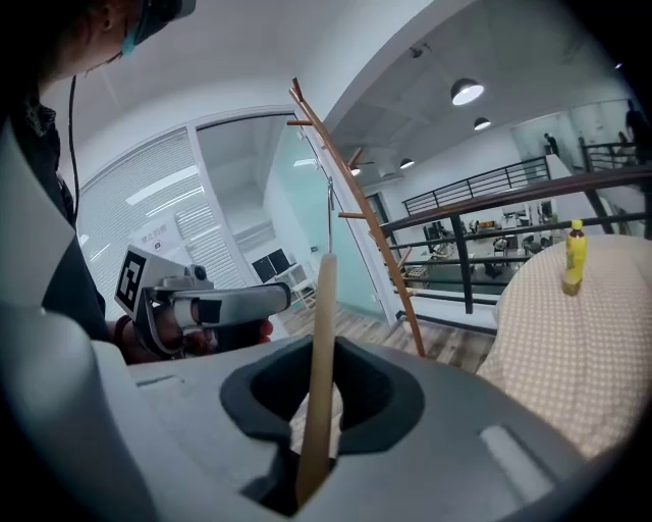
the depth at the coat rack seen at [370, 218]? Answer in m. 0.50
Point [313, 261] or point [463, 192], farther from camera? point [463, 192]
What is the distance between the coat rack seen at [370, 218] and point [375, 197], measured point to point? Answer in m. 5.96
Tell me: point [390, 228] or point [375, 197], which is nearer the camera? point [390, 228]
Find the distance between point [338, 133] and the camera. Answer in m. 3.45
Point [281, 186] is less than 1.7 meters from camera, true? Nope.
